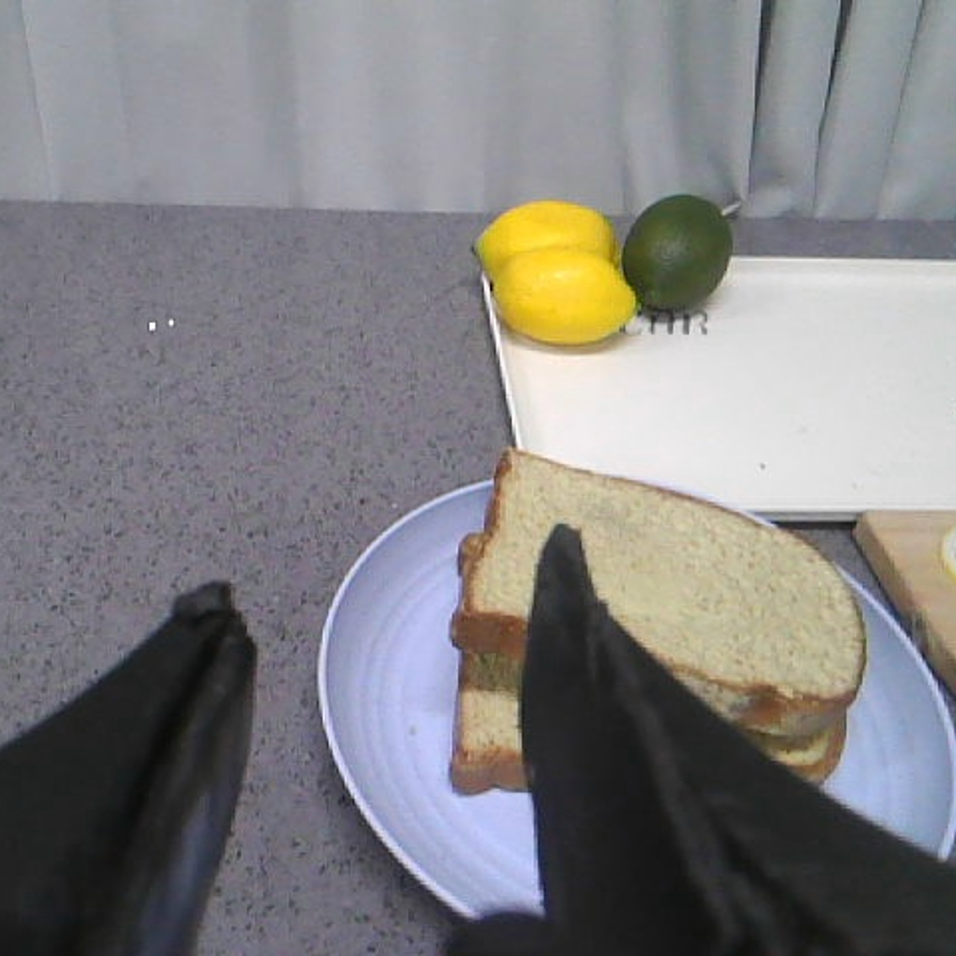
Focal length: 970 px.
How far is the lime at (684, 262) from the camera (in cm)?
61.3
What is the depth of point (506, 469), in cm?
40.4
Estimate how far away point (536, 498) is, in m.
0.388
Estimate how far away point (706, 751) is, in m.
0.082
